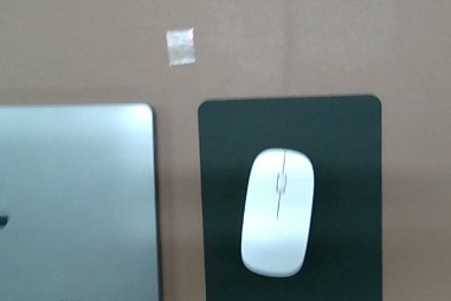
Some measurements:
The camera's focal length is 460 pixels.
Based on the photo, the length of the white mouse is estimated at 11 centimeters.
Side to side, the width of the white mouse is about 6 centimeters.
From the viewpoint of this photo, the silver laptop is 42 centimeters away.
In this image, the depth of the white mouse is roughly 40 centimeters.
